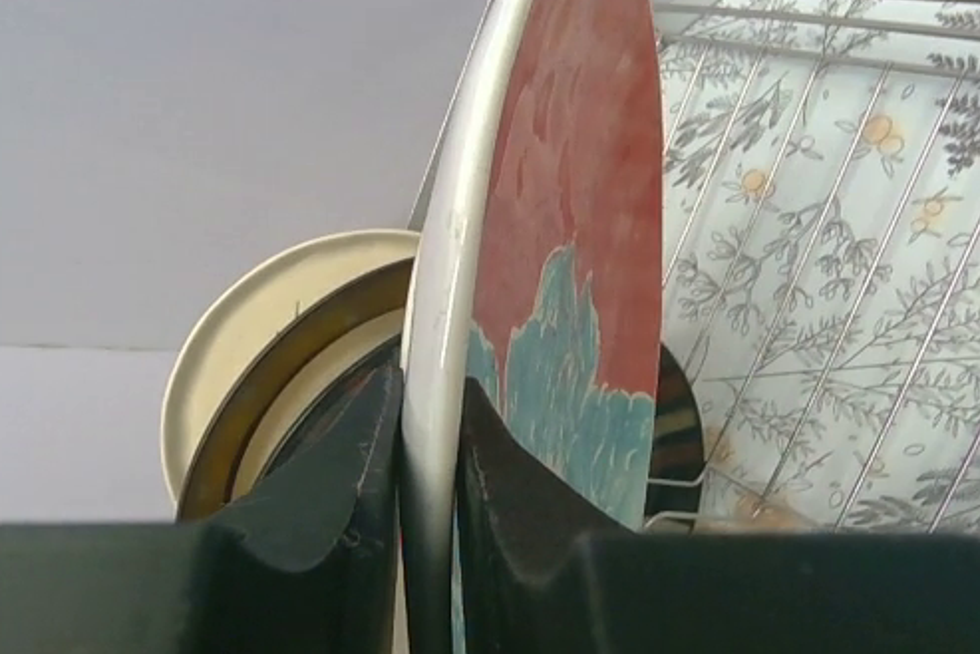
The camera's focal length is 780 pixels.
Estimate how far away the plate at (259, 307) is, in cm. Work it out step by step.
Actual size: about 13.8 cm
Opposite edges: (161, 436), (360, 230)
Size in pixels = sqrt((360 - 161)^2 + (436 - 230)^2) = 286 px
Distance from the camera = focal length * actual size / size in pixels = 780 * 13.8 / 286 = 37.6 cm
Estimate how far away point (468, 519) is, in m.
0.092
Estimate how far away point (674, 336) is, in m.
0.405
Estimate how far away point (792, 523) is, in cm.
35.5
